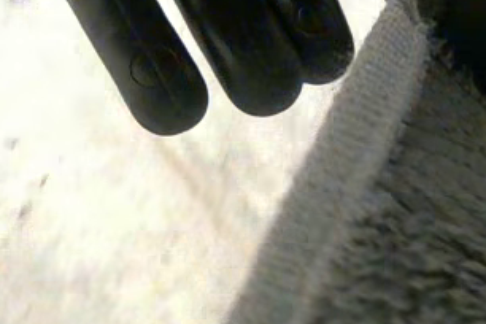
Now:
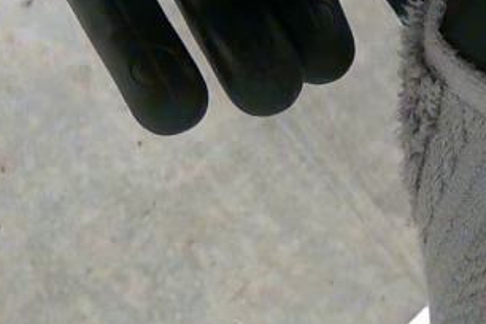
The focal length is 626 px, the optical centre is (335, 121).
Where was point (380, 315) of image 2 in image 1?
out of view
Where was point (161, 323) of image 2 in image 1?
out of view
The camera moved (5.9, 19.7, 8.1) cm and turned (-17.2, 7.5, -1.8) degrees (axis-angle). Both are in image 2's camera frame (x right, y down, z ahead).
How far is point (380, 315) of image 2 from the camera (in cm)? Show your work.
In image 1: out of view, so can't triangulate
Estimated depth ≈ 64.7 cm
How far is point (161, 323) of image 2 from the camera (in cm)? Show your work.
In image 1: out of view, so can't triangulate
Estimated depth ≈ 58.9 cm
